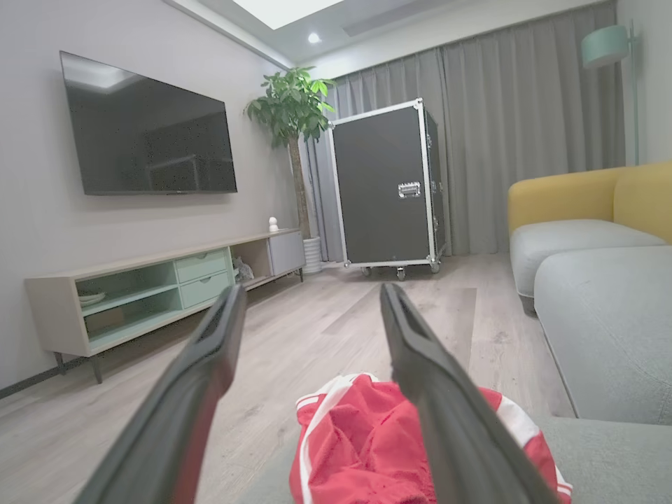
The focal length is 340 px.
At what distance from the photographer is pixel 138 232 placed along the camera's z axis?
2.010 meters

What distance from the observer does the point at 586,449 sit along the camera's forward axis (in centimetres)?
33.7

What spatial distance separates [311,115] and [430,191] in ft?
4.554

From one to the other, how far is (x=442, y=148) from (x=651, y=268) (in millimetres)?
2810

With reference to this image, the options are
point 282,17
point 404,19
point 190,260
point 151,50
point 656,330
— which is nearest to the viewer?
point 656,330

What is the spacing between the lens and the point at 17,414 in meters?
1.216

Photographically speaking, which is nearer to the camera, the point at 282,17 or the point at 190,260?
the point at 190,260

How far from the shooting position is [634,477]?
0.959 ft

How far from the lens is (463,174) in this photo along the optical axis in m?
3.524

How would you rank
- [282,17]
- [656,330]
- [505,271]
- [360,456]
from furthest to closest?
1. [282,17]
2. [505,271]
3. [656,330]
4. [360,456]

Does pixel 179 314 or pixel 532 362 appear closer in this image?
pixel 532 362

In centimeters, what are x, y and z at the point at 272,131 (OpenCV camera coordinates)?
(-63.6, -120.8, 343.8)

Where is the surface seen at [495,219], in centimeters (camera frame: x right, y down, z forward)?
(156.0, -31.6, 347.1)

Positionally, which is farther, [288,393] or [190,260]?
[190,260]

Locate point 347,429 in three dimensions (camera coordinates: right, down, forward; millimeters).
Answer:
(11, 168, 316)

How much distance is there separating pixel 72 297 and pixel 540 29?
4051 mm

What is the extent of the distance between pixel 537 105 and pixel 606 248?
2409mm

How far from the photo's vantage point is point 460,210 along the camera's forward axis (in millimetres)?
3577

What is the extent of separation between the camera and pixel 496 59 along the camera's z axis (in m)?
3.296

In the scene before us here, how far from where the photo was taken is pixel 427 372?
0.253 feet

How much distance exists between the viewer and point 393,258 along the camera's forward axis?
107.60 inches

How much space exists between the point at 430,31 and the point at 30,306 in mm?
3867

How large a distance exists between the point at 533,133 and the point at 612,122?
0.598 meters
